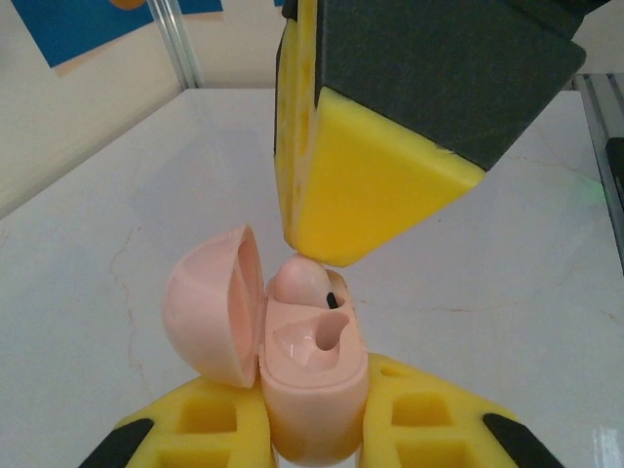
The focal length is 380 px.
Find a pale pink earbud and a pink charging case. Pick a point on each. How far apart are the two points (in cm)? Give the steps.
Pale pink earbud: at (297, 279), depth ≈ 8.4 cm
Pink charging case: at (314, 385), depth ≈ 6.5 cm
Gap across the image ≈ 1.6 cm
Depth gap = 8.4 - 6.5 = 1.9 cm
Straight-line distance = √(gap across the image² + depth gap²) = √(1.6² + 1.9²) = 2.5 cm
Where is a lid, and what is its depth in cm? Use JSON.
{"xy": [210, 307], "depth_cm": 6.2}
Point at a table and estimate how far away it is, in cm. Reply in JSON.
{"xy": [507, 293], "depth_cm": 30.6}
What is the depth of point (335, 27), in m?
0.06
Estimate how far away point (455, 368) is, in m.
0.27
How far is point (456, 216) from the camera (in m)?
0.38
